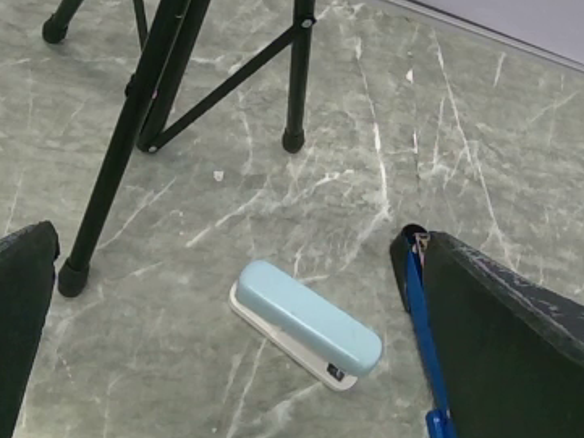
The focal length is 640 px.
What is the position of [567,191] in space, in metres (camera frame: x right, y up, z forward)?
(0.273, 0.028, 0.639)

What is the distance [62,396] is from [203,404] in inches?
3.39

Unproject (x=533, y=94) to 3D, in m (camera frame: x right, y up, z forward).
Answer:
(0.265, 0.138, 0.699)

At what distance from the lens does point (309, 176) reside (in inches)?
20.80

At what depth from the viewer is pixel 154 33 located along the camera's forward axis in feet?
0.978

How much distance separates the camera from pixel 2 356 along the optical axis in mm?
120

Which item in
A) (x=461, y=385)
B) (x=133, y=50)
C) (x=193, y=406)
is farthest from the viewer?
(x=133, y=50)

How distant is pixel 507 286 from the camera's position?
0.109 meters

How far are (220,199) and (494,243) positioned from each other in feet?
0.817

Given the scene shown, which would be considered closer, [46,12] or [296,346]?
[296,346]

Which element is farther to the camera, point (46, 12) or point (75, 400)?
point (46, 12)

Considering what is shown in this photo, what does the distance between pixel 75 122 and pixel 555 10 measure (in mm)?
550

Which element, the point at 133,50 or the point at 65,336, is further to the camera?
the point at 133,50

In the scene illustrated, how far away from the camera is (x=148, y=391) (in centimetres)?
40.0

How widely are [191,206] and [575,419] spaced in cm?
41.0

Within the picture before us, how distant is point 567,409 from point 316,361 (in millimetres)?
369

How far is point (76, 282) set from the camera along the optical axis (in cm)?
39.9

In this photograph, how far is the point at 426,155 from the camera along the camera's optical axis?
59.0 centimetres

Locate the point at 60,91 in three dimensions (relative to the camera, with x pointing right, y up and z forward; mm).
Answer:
(-180, 99, 478)

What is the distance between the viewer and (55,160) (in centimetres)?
44.9

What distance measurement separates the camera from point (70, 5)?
1.468ft

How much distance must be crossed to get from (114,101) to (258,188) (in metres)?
0.134

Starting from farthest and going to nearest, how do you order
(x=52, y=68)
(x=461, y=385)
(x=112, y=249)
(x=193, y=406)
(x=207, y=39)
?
(x=207, y=39) → (x=52, y=68) → (x=112, y=249) → (x=193, y=406) → (x=461, y=385)
